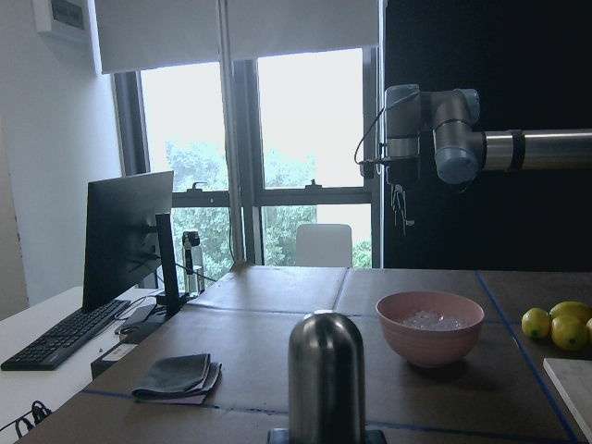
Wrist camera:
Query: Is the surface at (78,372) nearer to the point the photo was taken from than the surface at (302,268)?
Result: yes
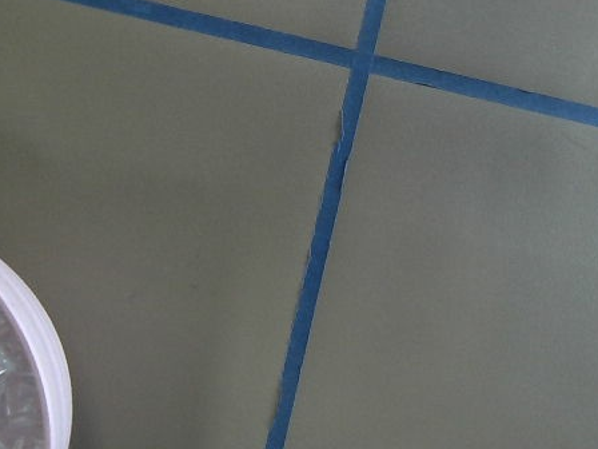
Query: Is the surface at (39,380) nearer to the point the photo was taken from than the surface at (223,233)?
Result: yes
